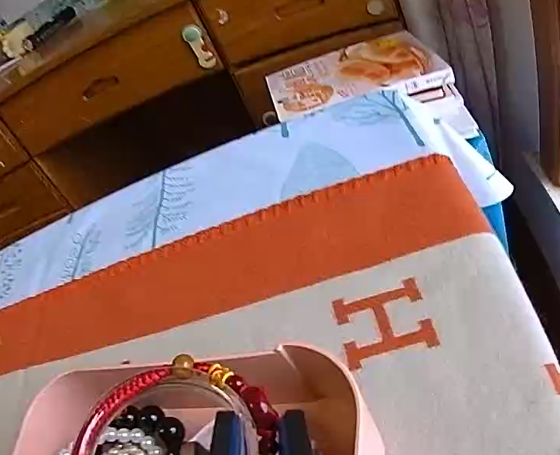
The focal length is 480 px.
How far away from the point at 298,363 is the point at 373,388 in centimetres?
4.6

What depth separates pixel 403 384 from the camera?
0.20 metres

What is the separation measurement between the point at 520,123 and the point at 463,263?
27.39 inches

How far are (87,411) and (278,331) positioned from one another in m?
0.12

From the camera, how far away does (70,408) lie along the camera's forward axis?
0.23 meters

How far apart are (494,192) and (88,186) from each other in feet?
3.22

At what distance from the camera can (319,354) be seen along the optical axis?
0.574 feet

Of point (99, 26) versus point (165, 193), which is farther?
point (99, 26)

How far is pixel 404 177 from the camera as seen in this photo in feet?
0.99

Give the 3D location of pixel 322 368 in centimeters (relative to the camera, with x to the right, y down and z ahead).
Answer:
(1.7, 5.5, 17.9)

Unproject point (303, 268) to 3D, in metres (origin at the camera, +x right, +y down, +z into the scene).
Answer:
(0.014, 0.024, 0.279)

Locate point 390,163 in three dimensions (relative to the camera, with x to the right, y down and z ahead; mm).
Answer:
(76, -45, 321)

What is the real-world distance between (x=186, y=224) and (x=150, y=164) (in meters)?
1.01

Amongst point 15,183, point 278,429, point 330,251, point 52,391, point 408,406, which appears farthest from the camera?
point 15,183

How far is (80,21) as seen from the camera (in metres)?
1.10

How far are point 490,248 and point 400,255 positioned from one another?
0.05 meters

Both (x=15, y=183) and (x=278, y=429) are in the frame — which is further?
(x=15, y=183)

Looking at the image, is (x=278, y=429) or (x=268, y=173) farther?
(x=268, y=173)

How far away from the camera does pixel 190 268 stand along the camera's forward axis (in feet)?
1.03

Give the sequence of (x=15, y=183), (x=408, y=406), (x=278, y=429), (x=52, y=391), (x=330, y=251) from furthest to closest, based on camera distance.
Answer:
1. (x=15, y=183)
2. (x=330, y=251)
3. (x=52, y=391)
4. (x=408, y=406)
5. (x=278, y=429)

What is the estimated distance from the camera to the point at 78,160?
111.1cm

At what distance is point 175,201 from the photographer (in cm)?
38.7

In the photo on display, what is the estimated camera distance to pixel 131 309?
1.013 feet
